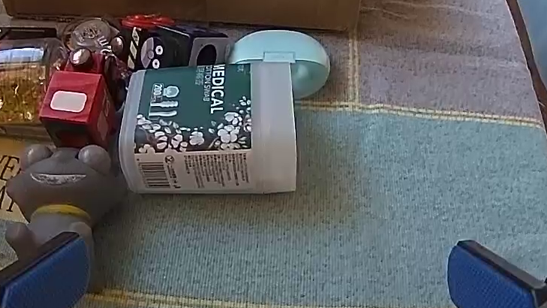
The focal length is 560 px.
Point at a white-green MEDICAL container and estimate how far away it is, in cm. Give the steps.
Location: (207, 127)
Edge pixels: (119, 132), (295, 123)
Apparent span = sqrt((295 - 119)**2 + (132 - 123)**2) = 176 px
True span ~ 8.2 cm
Depth = focal length * true span / apparent span = 560 * 8.2 / 176 = 26.1 cm
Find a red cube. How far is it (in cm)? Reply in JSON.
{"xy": [75, 108], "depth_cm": 25.8}
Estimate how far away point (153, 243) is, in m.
0.26
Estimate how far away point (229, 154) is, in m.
0.25
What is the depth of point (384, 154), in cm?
30.1
